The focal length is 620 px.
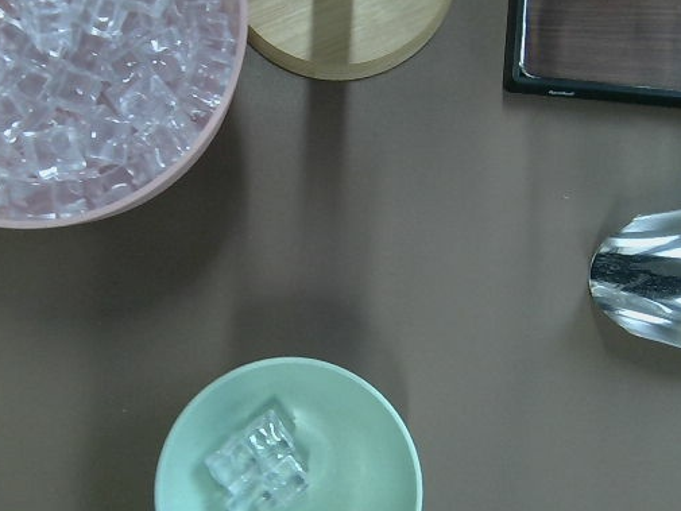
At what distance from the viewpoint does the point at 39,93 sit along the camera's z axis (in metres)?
0.323

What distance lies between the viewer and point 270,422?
1.115ft

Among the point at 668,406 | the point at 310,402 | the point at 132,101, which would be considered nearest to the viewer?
the point at 132,101

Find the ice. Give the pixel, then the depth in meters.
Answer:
[259,464], 0.337 meters

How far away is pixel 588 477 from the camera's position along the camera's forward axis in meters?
0.360

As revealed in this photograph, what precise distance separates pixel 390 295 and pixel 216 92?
0.492ft

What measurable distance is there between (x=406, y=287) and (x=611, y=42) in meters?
0.189

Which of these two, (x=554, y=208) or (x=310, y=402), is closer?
(x=310, y=402)

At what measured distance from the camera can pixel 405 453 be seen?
1.035ft

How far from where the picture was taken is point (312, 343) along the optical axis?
359mm

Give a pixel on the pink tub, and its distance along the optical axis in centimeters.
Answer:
(51, 73), 32.2 centimeters

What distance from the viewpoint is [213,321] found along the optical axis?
357 millimetres

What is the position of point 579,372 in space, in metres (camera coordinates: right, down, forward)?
(0.137, 0.068, 0.366)

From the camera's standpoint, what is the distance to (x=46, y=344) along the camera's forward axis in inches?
13.77

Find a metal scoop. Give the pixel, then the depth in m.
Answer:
[669,282], 0.340 m

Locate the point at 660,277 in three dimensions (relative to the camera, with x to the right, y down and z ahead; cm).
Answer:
(17.1, 1.2, 34.4)

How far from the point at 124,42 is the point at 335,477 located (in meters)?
0.254

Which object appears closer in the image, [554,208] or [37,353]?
[37,353]

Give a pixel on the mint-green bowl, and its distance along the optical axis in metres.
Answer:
(367, 510), 0.329 metres

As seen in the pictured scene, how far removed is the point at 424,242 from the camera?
1.210 feet

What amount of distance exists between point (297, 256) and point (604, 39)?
22.2cm
